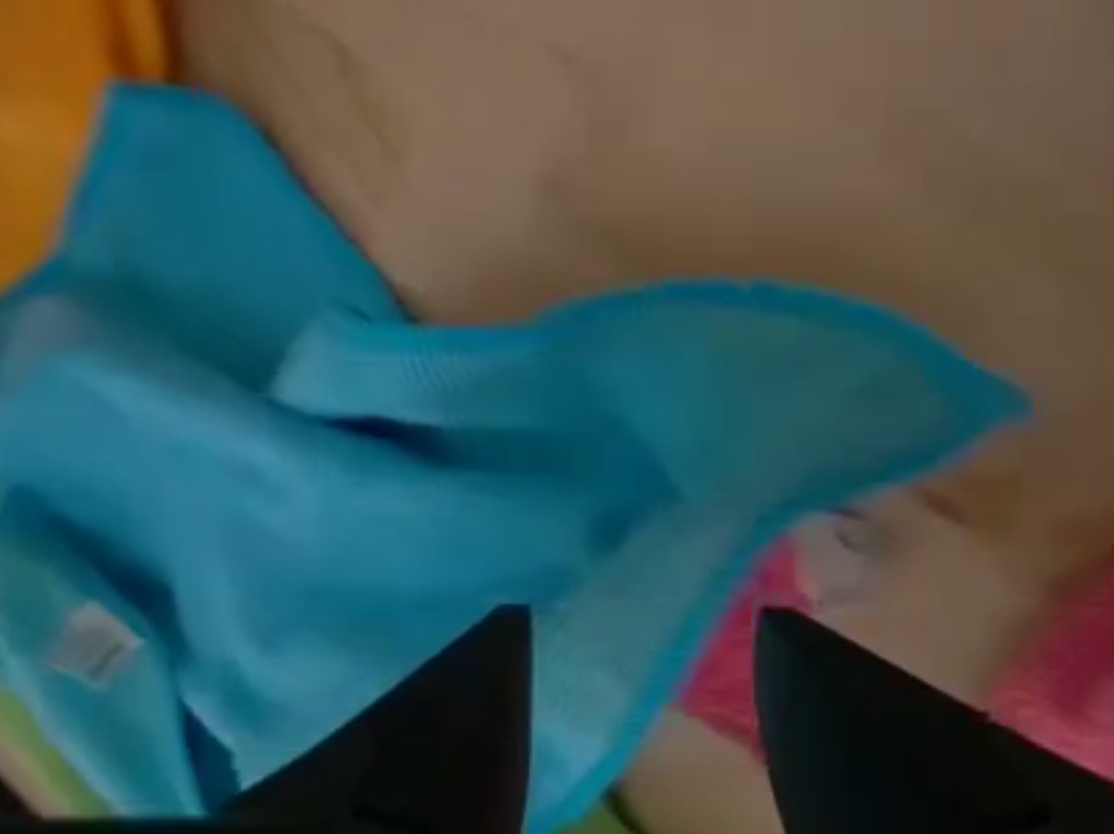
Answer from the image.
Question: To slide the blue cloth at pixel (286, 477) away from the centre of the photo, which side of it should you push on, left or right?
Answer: right

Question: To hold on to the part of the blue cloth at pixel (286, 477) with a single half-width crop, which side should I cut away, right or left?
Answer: right

